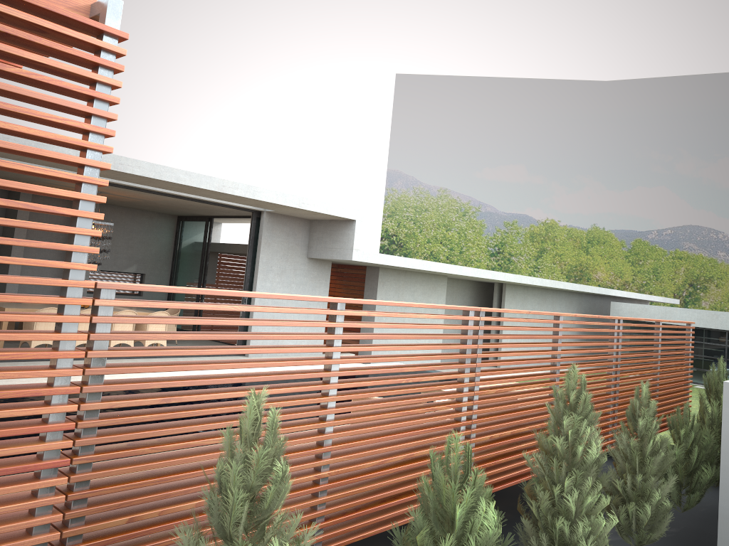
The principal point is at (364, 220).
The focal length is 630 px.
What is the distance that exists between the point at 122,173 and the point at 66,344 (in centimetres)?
777

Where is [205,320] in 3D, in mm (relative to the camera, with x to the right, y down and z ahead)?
(-912, 574, 3604)

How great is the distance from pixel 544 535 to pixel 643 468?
6.77 ft

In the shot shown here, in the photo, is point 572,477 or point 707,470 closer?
point 572,477

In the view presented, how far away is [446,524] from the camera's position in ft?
13.8

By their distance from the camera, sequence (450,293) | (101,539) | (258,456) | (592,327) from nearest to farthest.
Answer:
(258,456), (101,539), (450,293), (592,327)

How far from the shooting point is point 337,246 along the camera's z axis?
14.5 m

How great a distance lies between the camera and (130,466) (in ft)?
10.8

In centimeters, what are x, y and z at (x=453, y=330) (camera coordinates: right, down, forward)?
(317, 397, 2253)

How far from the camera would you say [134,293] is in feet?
56.4

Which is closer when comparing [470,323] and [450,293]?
[470,323]

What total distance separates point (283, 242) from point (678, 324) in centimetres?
1707

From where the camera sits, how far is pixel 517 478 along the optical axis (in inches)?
255

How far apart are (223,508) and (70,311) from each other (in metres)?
1.19

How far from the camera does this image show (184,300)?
17.2 m

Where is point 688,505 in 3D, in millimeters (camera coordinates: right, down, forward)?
(4096, 3612, 7946)

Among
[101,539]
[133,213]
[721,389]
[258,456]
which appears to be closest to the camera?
[258,456]

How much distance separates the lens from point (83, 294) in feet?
50.0

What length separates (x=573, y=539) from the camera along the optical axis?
5.20 m

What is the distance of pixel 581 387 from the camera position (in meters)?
5.60

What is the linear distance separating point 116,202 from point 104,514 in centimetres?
1355

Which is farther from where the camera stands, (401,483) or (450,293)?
(450,293)

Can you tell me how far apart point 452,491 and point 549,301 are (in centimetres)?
2208
